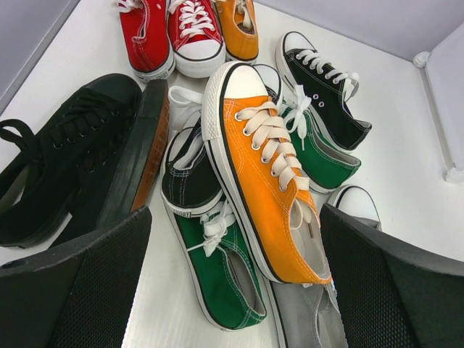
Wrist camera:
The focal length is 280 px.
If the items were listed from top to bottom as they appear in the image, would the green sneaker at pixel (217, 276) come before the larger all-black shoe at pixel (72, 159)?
no
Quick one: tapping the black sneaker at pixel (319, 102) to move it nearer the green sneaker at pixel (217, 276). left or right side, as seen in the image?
right
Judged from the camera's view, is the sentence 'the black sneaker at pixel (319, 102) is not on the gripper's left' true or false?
true
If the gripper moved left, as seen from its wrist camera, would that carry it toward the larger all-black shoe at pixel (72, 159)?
yes
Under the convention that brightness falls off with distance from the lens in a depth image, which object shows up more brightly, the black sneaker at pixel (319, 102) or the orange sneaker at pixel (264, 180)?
the orange sneaker
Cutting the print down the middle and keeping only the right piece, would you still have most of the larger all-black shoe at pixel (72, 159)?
no
